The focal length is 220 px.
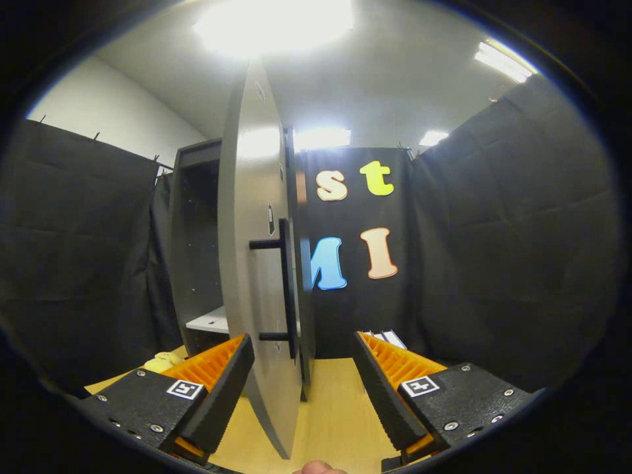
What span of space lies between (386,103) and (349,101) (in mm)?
400

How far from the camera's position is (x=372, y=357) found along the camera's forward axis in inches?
4.08

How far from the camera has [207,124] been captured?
2080 mm

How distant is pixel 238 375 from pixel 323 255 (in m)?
1.034

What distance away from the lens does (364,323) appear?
102.0 cm

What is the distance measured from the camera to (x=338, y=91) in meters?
1.668

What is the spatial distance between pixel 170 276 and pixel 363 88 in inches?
90.34

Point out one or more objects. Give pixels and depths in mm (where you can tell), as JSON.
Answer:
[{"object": "white shelf", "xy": [210, 321], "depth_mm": 555}, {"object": "grey cabinet door", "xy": [254, 263]}, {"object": "light wooden table", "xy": [333, 408]}, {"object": "dark cabinet", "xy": [195, 263], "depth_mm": 629}]

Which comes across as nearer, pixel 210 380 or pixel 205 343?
pixel 210 380

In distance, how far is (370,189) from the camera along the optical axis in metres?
1.207

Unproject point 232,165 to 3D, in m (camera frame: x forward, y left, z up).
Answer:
(0.157, 0.066, 0.067)

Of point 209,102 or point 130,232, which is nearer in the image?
point 130,232

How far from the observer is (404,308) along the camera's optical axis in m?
1.023

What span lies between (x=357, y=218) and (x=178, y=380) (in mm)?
1156

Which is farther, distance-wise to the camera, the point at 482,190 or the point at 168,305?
the point at 168,305

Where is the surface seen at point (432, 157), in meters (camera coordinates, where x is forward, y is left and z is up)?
(1.044, -0.676, 0.536)

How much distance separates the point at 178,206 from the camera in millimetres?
561

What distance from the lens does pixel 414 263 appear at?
1081 mm
